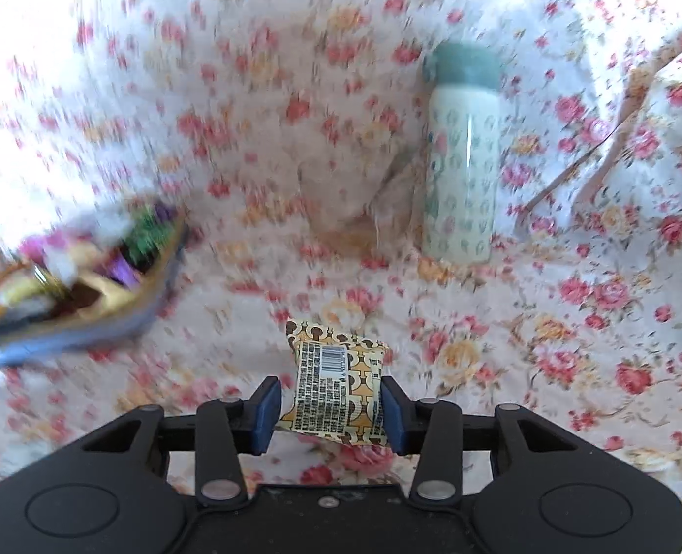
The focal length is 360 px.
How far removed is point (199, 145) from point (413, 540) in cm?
38.6

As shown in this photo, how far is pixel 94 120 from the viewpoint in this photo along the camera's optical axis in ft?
0.977

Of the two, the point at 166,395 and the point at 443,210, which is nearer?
the point at 166,395

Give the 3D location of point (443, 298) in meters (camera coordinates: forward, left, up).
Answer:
(0.256, -0.073, -0.015)

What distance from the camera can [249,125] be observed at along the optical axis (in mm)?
334

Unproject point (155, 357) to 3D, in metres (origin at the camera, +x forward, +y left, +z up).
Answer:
(0.226, 0.128, -0.054)

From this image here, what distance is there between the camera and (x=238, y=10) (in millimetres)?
230

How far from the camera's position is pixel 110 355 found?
225 millimetres

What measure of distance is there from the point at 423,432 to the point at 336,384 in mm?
52

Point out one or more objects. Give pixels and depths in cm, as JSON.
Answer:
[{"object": "pale patterned bottle", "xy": [464, 154], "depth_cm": 27.7}, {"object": "yellow patterned snack packet", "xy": [339, 390], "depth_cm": 12.9}]

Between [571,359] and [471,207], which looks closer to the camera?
[571,359]

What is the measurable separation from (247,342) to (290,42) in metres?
0.244

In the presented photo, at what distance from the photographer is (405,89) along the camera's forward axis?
31.8cm

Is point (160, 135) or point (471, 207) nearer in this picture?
point (471, 207)

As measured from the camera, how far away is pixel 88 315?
0.716ft

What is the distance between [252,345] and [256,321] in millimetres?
22

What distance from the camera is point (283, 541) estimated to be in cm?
4.3

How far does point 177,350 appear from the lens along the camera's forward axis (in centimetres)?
23.1
